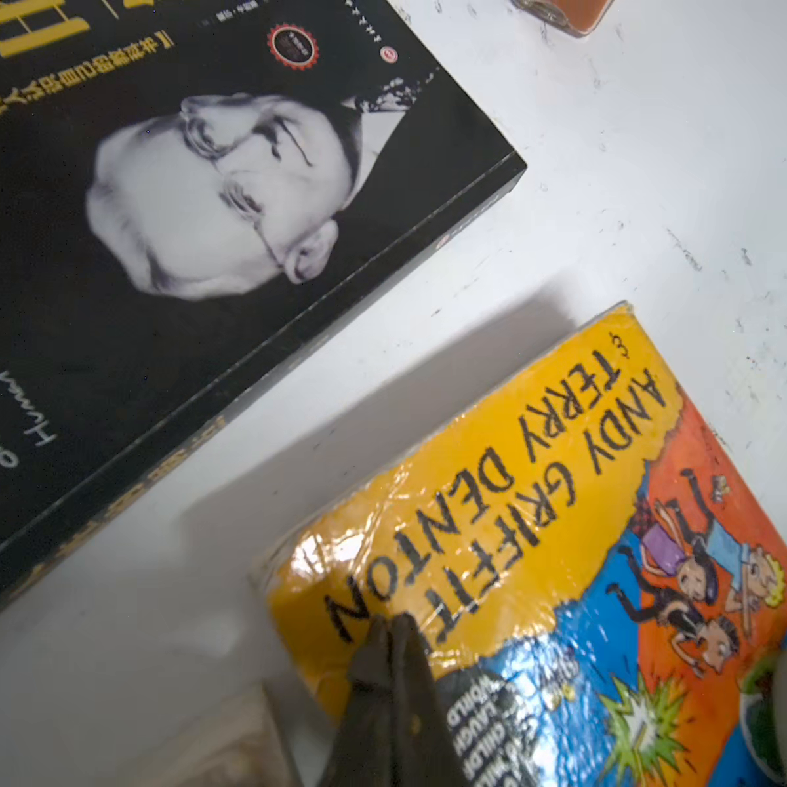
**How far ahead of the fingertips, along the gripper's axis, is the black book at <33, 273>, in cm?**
3.4

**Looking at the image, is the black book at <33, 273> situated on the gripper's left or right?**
left

